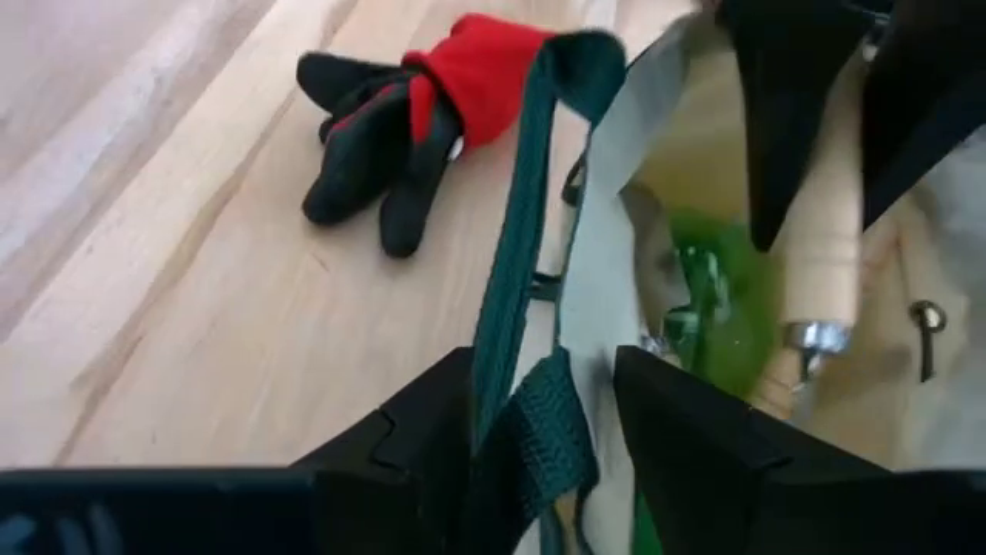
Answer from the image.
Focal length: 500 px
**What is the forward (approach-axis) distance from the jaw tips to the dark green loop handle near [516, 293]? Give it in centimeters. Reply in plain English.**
Moving straight along its axis, the tool tip reaches the level of the dark green loop handle near [516, 293] after 1.7 centimetres.

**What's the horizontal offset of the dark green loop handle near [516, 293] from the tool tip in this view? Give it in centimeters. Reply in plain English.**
Centering the tool tip on the dark green loop handle near [516, 293] calls for a sideways translation of 0.6 centimetres left.

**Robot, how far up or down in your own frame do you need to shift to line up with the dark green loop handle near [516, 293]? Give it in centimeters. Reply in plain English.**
In the end effector's frame, the dark green loop handle near [516, 293]'s up/down displacement from the approach line is 1.0 centimetres up.

